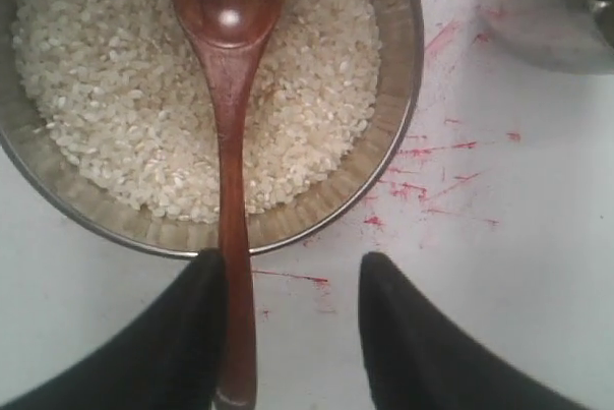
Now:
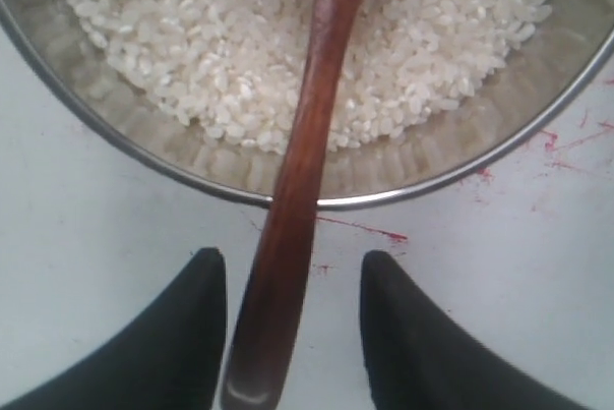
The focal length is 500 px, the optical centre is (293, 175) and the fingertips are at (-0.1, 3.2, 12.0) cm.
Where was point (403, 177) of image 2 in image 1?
[301, 228]
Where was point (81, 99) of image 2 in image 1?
[62, 199]
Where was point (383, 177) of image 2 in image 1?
[286, 231]
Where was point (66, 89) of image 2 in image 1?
[51, 193]
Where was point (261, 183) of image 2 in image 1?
[197, 245]
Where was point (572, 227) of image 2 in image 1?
[454, 258]
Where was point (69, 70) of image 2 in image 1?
[53, 181]
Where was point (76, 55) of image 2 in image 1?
[58, 170]
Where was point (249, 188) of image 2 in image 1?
[189, 249]
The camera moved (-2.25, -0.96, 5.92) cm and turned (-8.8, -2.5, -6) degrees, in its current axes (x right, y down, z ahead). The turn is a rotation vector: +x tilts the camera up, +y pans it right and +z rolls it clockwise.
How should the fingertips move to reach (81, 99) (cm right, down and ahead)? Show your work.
Match in image 1: (62, 199)
Lens distortion: small
Corrected for the turn = (62, 199) rotated by (8.8, 2.5, 6) degrees = (89, 99)
Disparity in x = 89 - 81 = 8 px, too small to triangulate
Depth by eye ~ 11.6 cm
Right of the camera = (x - centre x) * depth / focal length = (81 - 293) * 11.6 / 500 = -4.9 cm
Down from the camera = (y - centre y) * depth / focal length = (99 - 175) * 11.6 / 500 = -1.8 cm
Offset = (right, down, depth) - fingertips = (-4.9, -1.8, 11.6) - (-0.1, 3.2, 12.0) = (-4.8, -5.0, -0.4) cm
Would the fingertips close on that exact spot? no
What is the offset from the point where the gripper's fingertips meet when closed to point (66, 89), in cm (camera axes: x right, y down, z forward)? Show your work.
Match in image 1: (51, 193)
Lens distortion: small
Corrected for the turn = (51, 193) rotated by (8.8, 2.5, 6) degrees = (79, 92)
Disparity in x = 79 - 66 = 13 px
Pixels from centre = 79 - 293 = -214 px
Depth = (focal length * move right - pixels from centre * move ahead) / disparity = (500 * (-2.25) - (-214) * 5.92) / 13 = (-1125 - (-1266.88)) / 13 = 141.88 / 13 = 10.9 cm
Right of the camera = (x - centre x) * depth / focal length = (66 - 293) * 10.9 / 500 = -4.9 cm
Down from the camera = (y - centre y) * depth / focal length = (89 - 175) * 10.9 / 500 = -1.9 cm
Offset = (right, down, depth) - fingertips = (-4.9, -1.9, 10.9) - (-0.1, 3.2, 12.0) = (-4.8, -5.1, -1.1) cm
Would the fingertips close on that exact spot? no
